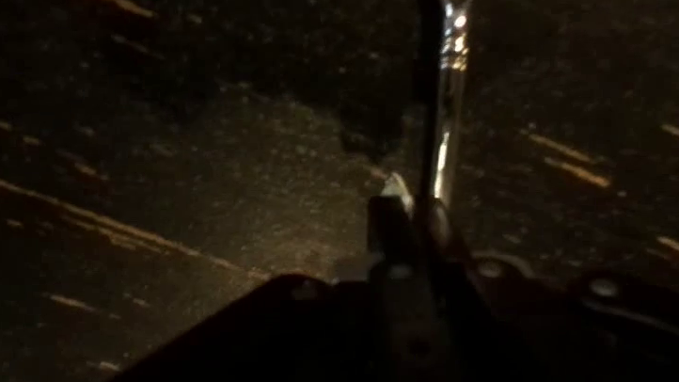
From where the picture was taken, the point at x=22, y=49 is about 19 cm away.
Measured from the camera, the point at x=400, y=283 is 13 cm away.
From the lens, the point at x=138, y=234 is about 21 cm away.
